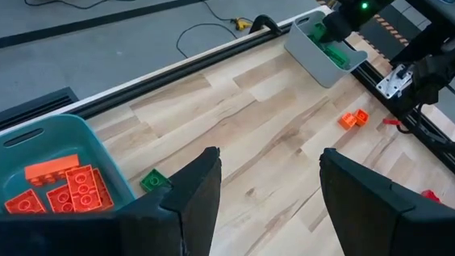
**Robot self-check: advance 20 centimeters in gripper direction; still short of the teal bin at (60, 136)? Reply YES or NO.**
YES.

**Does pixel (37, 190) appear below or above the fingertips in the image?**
Pixel (37, 190) appears below the fingertips in the image.

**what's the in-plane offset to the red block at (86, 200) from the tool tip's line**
To face the red block at (86, 200) head-on, the hand should translate 23.5 centimeters to the left and 18.3 centimeters down.

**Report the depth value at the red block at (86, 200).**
The range from the camera to the red block at (86, 200) is 36.1 centimeters.

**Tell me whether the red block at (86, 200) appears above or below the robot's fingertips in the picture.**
The red block at (86, 200) appears below the robot's fingertips in the picture.

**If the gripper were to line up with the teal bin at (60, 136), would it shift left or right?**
The side of the gripper that the teal bin at (60, 136) is on is the left.

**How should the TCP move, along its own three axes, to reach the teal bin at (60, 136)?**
The hand-frame displacement from the fingertips to the teal bin at (60, 136) is 29.7 centimeters to the left, 11.2 centimeters down and 26.1 centimeters forward.

